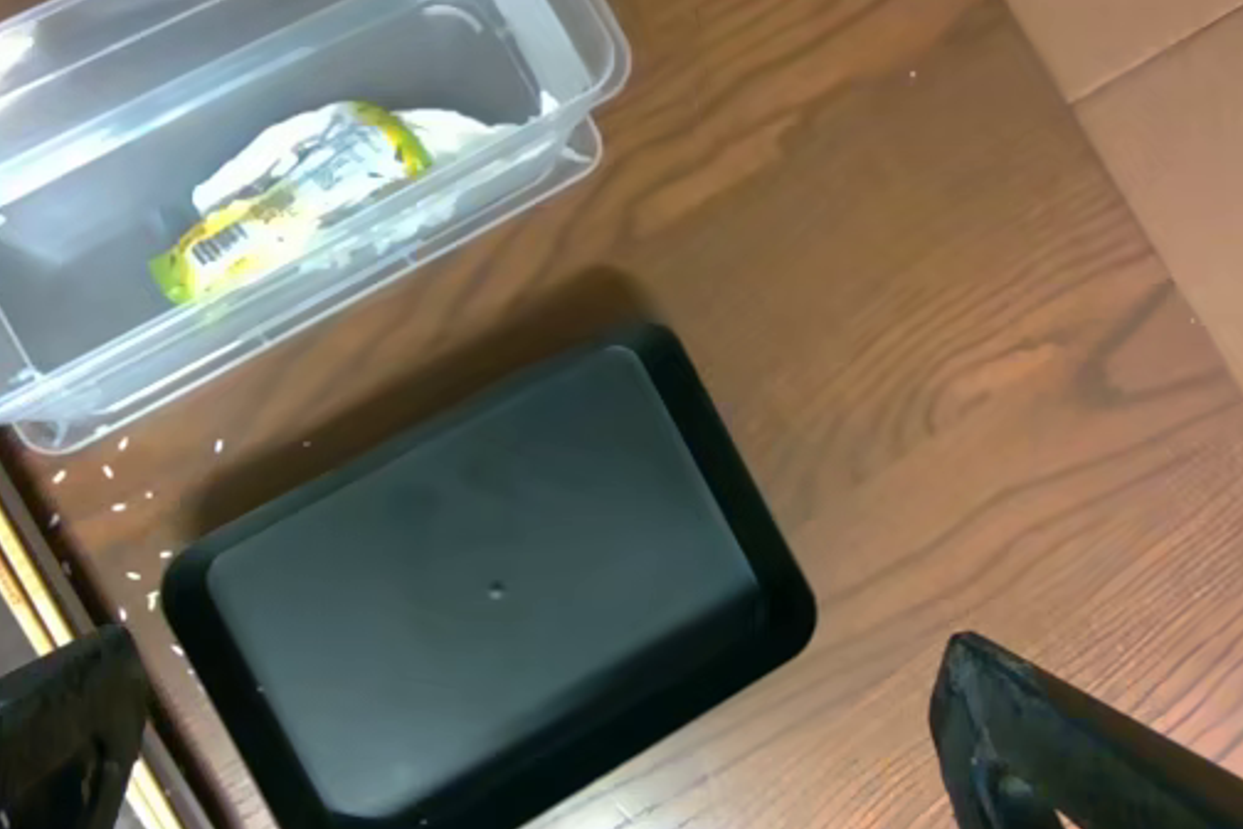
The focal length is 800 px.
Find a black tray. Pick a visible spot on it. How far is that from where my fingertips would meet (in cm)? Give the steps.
Where the fingertips would meet: at (526, 702), depth ≈ 9.5 cm
Black tray: at (504, 598), depth ≈ 40.8 cm
Forward = object depth − fingertip depth = 40.8 − 9.5 = 31.3 cm
Right of the fingertips ≈ -1.2 cm
Down from the fingertips ≈ 6.2 cm
Straight-line distance = √(forward² + right² + down²) = √(31.3² + (-1.2)² + 6.2²) = 31.9 cm
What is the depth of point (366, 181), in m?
0.373
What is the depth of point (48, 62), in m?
0.332
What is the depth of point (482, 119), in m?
0.421
